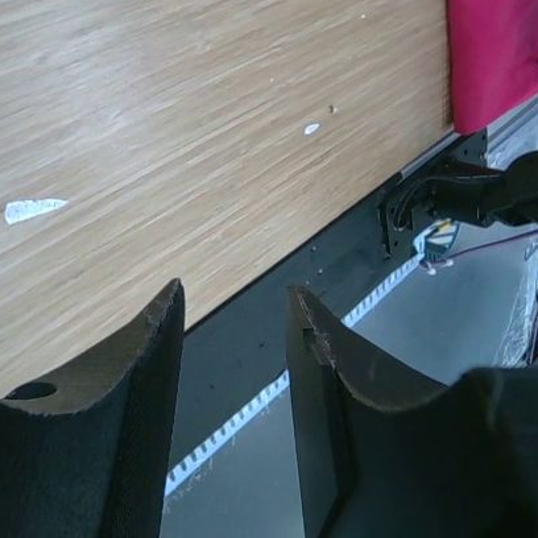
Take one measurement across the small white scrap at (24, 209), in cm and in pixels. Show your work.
Real size ≈ 3.0 cm
Endpoints: (5, 215), (58, 199)
Size in the image = √((58 - 5)² + (215 - 199)²) = 55 px
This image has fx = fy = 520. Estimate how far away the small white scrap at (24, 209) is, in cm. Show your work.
Distance from the camera = focal length · real size / size in the image = 520 · 3.0 / 55 = 28.4 cm
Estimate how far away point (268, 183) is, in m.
0.410
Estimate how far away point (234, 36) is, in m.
0.351
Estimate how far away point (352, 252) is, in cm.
50.6
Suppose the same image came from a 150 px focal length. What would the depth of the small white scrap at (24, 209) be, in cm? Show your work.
Distance from the camera = focal length · real size / size in the image = 150 · 3.0 / 55 = 8.2 cm
